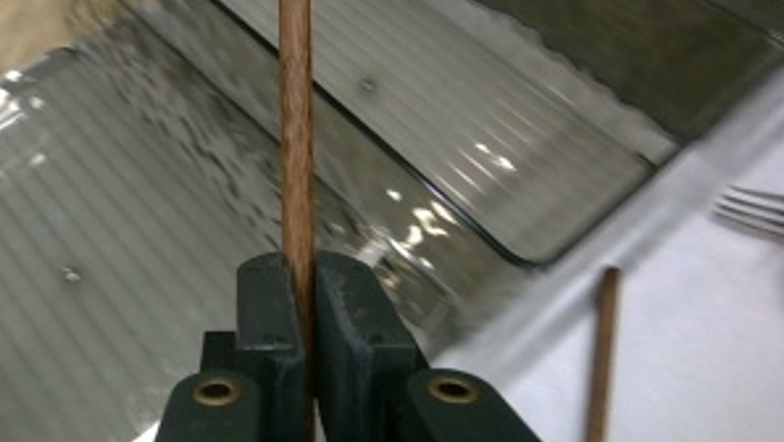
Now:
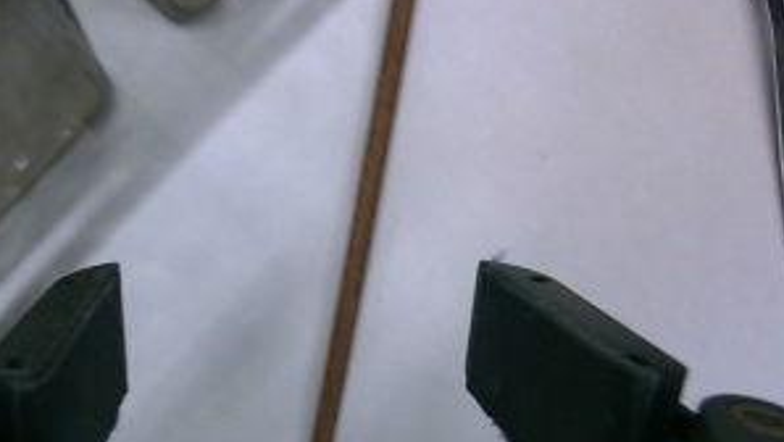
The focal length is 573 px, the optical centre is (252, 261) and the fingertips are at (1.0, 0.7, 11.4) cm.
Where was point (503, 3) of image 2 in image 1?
[674, 366]
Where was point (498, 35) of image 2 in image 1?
[673, 389]
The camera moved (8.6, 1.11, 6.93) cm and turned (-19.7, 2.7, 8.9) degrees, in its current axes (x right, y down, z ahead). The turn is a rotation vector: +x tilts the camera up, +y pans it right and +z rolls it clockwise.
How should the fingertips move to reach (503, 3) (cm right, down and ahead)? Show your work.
Match in image 1: (674, 366)
Lens distortion: small
With the camera's turn undone = (674, 366) rotated by (19.7, -2.7, -8.9) degrees = (636, 104)
Parallax in x = 636 - 503 = 133 px
Pixels from centre = 636 - 252 = 384 px
Depth = (focal length * move right - pixels from centre * move ahead) / parallax = (573 * 8.6 - 384 * 6.93) / 133 = (4927.8 - 2661.12) / 133 = 2266.68 / 133 = 17.0 cm
Right of the camera = (x - centre x) * depth / focal length = (503 - 252) * 17.0 / 573 = 7.4 cm
Down from the camera = (y - centre y) * depth / focal length = (3 - 261) * 17.0 / 573 = -7.7 cm
From the fingertips = (right, down, depth) - fingertips = (7.4, -7.7, 17.0) - (1.0, 0.7, 11.4) = (6.4, -8.4, 5.6) cm
Would closing now pinch that exact spot? no
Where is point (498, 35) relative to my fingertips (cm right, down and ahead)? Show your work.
Match in image 1: (673, 389)
Lens distortion: small
With the camera's turn undone = (673, 389) rotated by (19.7, -2.7, -8.9) degrees = (633, 127)
Parallax in x = 633 - 498 = 135 px
Pixels from centre = 633 - 252 = 381 px
Depth = (focal length * move right - pixels from centre * move ahead) / parallax = (573 * 8.6 - 381 * 6.93) / 135 = (4927.8 - 2640.33) / 135 = 2287.47 / 135 = 16.9 cm
Right of the camera = (x - centre x) * depth / focal length = (498 - 252) * 16.9 / 573 = 7.3 cm
Down from the camera = (y - centre y) * depth / focal length = (35 - 261) * 16.9 / 573 = -6.7 cm
From the fingertips = (right, down, depth) - fingertips = (7.3, -6.7, 16.9) - (1.0, 0.7, 11.4) = (6.3, -7.4, 5.5) cm
Would closing now pinch that exact spot? no
